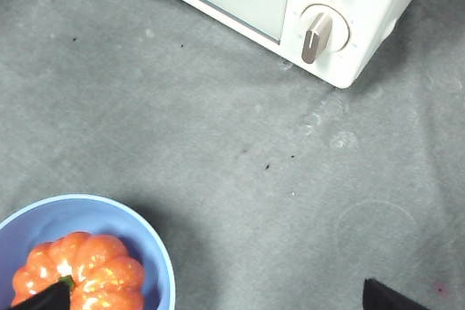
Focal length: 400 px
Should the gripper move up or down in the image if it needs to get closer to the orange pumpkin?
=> Down
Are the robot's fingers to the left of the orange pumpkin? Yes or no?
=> No
